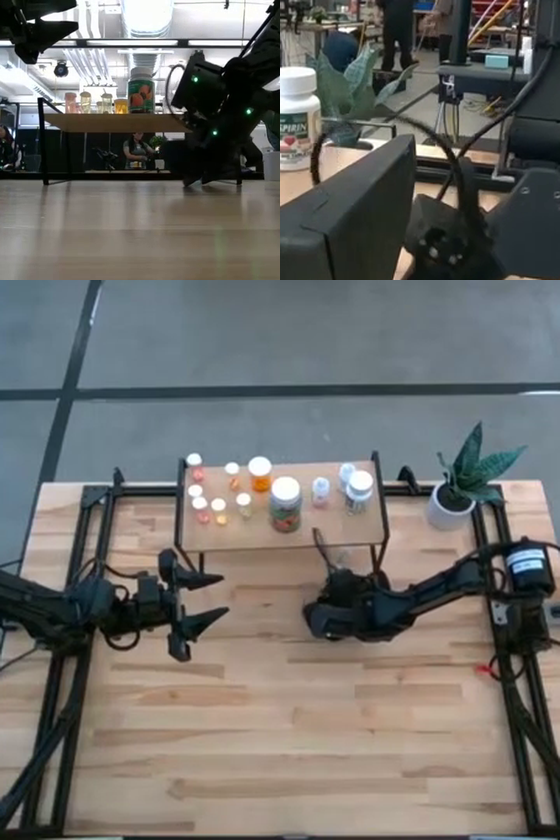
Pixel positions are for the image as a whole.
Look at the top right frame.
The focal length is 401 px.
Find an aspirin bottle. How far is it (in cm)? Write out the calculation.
Location: (292, 119)
Endpoints: (292, 67), (292, 170)
Size in the image = 170 - 67 = 103 px
Real size ~ 9.9 cm
Depth = focal length * real size / size in the image = 401 * 9.9 / 103 = 38.5 cm
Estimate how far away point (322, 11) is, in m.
4.624
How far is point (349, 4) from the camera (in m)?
5.103
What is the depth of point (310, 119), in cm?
38.3
